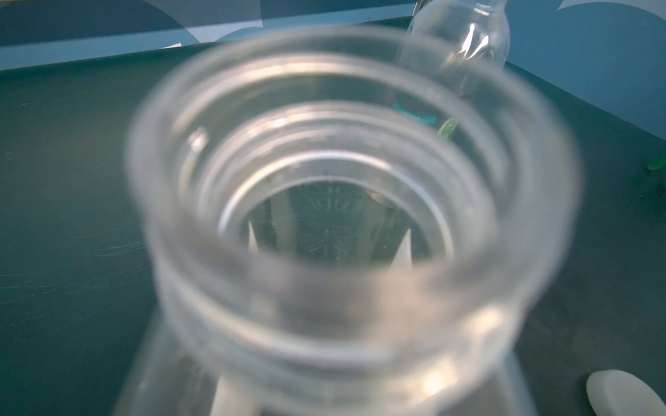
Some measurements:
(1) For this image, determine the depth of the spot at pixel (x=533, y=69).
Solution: Approximately 50.4 cm.
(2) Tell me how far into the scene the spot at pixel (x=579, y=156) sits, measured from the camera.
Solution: It's about 33.2 cm away.
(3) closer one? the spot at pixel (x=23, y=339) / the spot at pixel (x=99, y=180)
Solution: Should be the spot at pixel (x=23, y=339).
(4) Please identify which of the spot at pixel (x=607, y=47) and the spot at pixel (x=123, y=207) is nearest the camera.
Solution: The spot at pixel (x=123, y=207) is closer to the camera.
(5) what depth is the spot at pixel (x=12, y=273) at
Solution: The camera is 15.0 cm from the spot at pixel (x=12, y=273).
